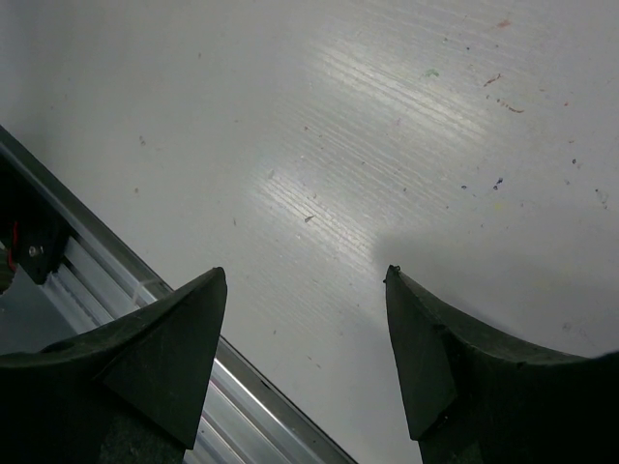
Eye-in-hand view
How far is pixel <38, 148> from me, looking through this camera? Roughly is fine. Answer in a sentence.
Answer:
The camera is separated from pixel <38, 148> by 37 cm.
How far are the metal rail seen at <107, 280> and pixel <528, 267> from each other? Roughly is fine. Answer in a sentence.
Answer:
The actual distance between the metal rail seen at <107, 280> and pixel <528, 267> is close to 32 cm.
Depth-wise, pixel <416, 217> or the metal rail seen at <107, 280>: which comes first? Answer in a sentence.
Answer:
Pixel <416, 217> and the metal rail seen at <107, 280> differ in depth, and the closer of them is pixel <416, 217>.
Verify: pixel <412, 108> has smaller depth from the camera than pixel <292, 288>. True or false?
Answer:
true
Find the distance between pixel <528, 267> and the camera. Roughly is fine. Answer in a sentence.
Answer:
From the viewpoint of this photo, pixel <528, 267> is 18 cm away.
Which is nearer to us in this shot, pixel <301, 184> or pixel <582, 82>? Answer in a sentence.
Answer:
Of pixel <582, 82> and pixel <301, 184>, the one nearer the lens is pixel <582, 82>.
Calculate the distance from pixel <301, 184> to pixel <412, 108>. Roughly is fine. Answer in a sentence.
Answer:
Measured in 3D, the distance from pixel <301, 184> to pixel <412, 108> is 8 cm.
